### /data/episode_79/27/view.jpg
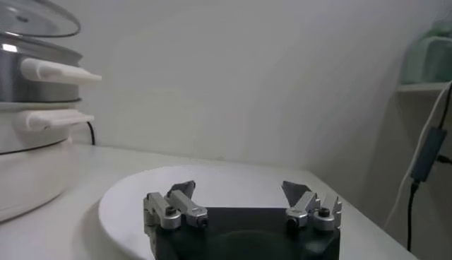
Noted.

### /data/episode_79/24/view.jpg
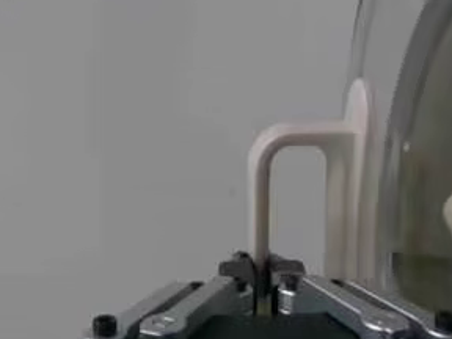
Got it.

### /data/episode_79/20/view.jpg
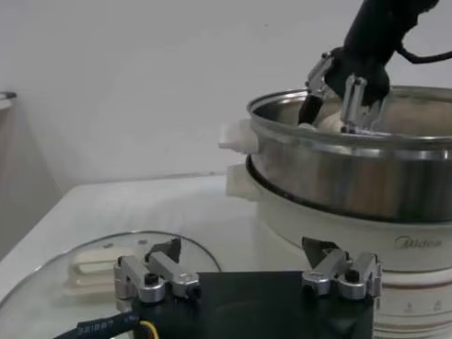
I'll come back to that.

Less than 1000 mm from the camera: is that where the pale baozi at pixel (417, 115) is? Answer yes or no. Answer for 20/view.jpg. Yes
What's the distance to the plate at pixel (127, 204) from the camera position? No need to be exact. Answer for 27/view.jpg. About 318 mm
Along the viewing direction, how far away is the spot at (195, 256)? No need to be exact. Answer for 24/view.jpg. About 597 mm
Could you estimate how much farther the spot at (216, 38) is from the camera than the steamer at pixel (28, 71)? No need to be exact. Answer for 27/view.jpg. About 367 mm
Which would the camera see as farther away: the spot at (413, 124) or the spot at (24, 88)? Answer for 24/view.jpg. The spot at (24, 88)
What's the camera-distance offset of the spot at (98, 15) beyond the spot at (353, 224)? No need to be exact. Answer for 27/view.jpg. About 212 mm
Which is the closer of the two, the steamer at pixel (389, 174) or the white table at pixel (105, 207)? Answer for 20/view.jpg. The steamer
